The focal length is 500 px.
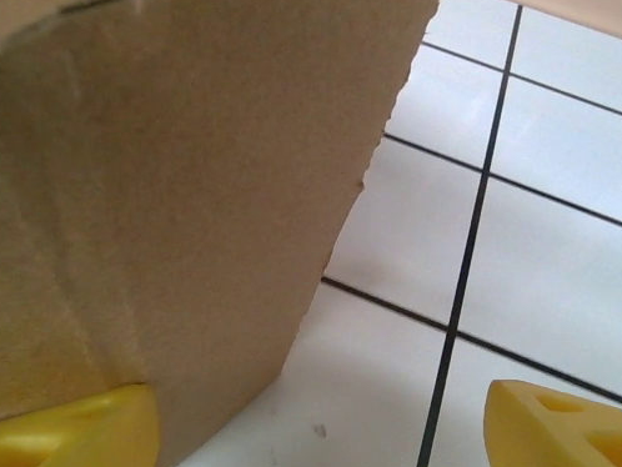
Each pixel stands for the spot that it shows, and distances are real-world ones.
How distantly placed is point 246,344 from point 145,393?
4.1 cm

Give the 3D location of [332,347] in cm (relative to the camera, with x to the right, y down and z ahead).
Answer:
(0.9, 4.5, 19.3)

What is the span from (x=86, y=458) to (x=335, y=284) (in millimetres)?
148

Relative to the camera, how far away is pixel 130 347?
8.2 cm

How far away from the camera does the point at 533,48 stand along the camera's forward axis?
13.55 inches

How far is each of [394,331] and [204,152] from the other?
0.156 metres

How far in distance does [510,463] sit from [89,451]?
6.7 centimetres

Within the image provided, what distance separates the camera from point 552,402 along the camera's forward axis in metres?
0.080

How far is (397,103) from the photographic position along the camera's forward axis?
287 mm

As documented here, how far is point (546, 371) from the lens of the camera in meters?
0.201

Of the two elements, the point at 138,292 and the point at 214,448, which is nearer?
the point at 138,292

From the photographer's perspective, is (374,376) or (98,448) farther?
(374,376)

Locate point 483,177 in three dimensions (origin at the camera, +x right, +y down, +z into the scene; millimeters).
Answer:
(92, -30, 261)

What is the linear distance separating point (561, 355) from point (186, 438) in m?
0.154

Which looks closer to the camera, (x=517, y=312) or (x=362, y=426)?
(x=362, y=426)

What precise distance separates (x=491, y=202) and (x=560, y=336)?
74 mm

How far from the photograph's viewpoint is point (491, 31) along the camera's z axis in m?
0.348

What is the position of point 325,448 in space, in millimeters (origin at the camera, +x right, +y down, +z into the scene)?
(5, 75, 171)

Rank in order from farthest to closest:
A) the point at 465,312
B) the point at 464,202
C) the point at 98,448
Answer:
the point at 464,202
the point at 465,312
the point at 98,448

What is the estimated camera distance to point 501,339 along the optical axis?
20.7cm

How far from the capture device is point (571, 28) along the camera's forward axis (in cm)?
36.7

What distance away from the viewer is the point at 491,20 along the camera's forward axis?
14.08 inches

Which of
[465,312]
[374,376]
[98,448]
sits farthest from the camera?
[465,312]
